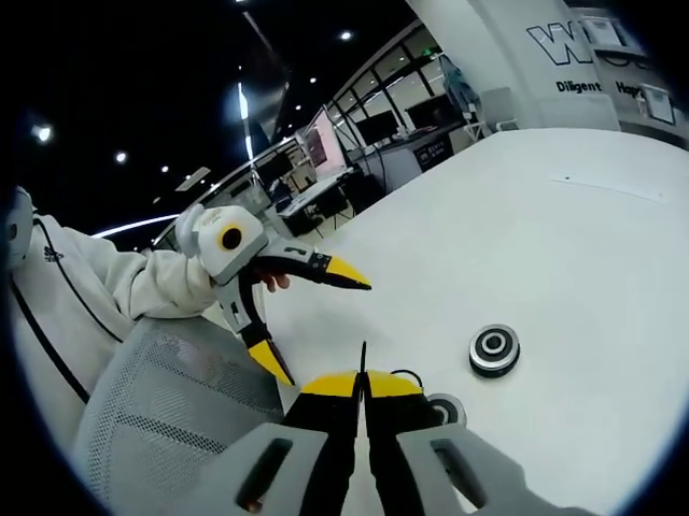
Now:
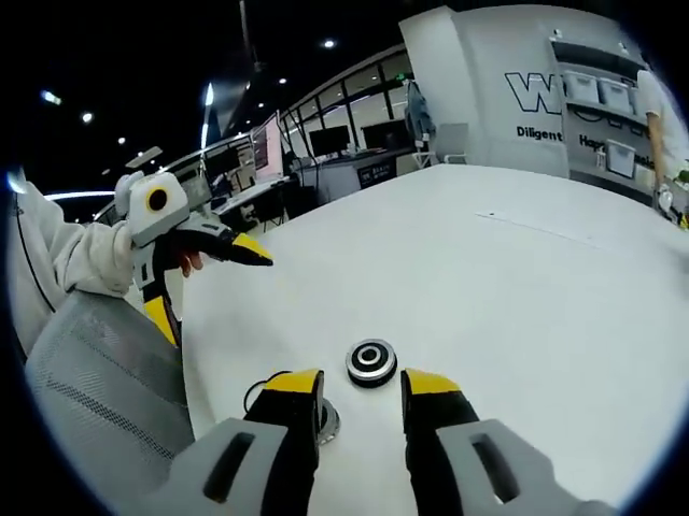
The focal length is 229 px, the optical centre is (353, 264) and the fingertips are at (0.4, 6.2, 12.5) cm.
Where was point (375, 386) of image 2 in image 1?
[499, 376]
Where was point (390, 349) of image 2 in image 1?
[513, 335]
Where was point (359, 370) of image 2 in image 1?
[483, 360]
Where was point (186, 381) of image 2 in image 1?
[281, 392]
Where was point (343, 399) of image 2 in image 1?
[467, 393]
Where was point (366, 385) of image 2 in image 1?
[491, 375]
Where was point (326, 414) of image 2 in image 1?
[441, 411]
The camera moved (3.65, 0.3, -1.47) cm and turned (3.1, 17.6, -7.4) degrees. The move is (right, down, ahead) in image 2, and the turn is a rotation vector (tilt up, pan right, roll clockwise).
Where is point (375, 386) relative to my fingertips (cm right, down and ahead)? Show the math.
Same point in image 1: (499, 376)
Lens distortion: too large to triangulate
Depth by eye ≈ 17.1 cm
Right of the camera ≈ 1.8 cm
Down from the camera ≈ 10.2 cm
Offset = (right, down, depth) - fingertips = (1.8, 10.2, 17.1) - (0.4, 6.2, 12.5) = (1.4, 4.0, 4.6) cm
Between the fingers? no
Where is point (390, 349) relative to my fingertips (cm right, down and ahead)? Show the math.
Same point in image 1: (513, 335)
Lens distortion: too large to triangulate
Depth by eye ≈ 18.4 cm
Right of the camera ≈ 3.1 cm
Down from the camera ≈ 7.3 cm
Offset = (right, down, depth) - fingertips = (3.1, 7.3, 18.4) - (0.4, 6.2, 12.5) = (2.7, 1.1, 5.9) cm
Between the fingers? no
